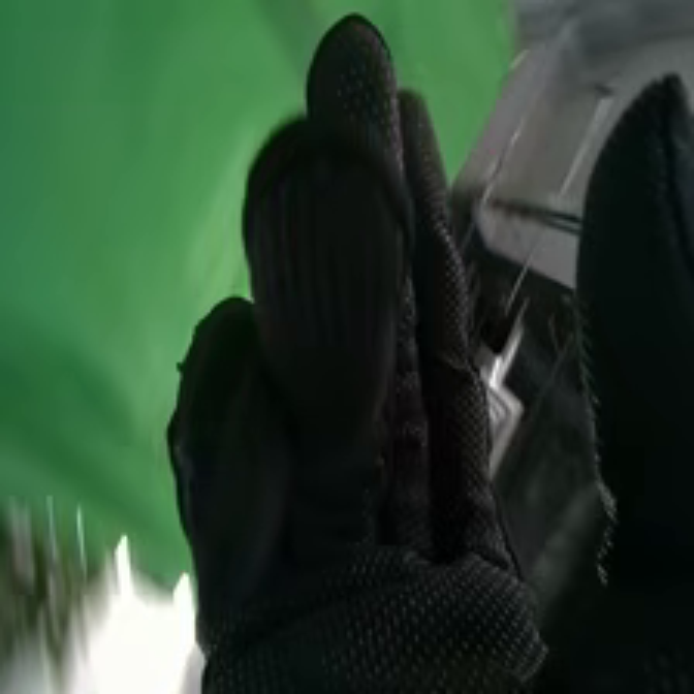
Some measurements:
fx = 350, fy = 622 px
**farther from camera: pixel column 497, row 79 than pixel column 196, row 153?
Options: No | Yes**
Yes

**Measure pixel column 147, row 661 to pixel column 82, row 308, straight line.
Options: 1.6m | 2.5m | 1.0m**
2.5m

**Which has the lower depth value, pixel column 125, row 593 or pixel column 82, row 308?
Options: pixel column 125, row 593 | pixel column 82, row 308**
pixel column 82, row 308

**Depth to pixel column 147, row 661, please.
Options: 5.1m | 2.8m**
2.8m

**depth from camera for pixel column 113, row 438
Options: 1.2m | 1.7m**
1.2m

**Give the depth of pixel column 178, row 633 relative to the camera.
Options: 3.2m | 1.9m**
3.2m

